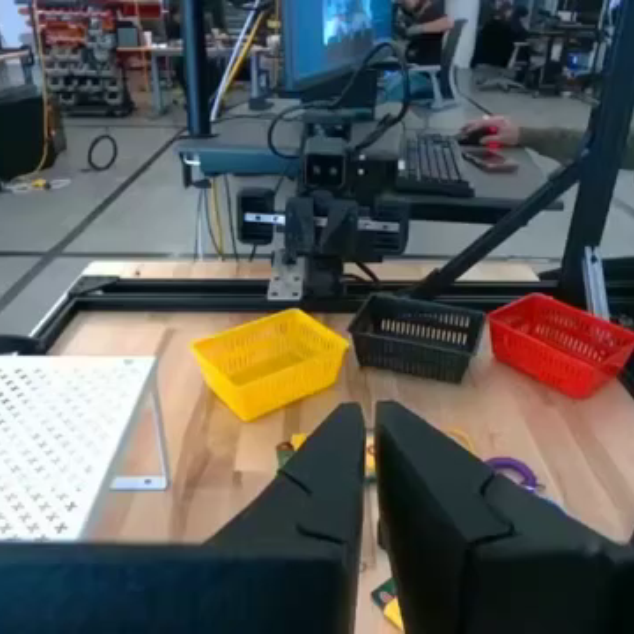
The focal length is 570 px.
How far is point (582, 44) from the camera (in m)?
4.757
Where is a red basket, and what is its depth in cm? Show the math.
Pixel: (557, 358)
Edge pixels: (488, 317), (618, 370)
Size in the image = √((618 - 488)² + (370 - 317)²) = 140 px
Physical size ≈ 15.9 cm
Distance = focal length × physical size / size in the image = 570 × 15.9 / 140 = 64.7 cm
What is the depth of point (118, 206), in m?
3.751
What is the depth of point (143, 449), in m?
0.575
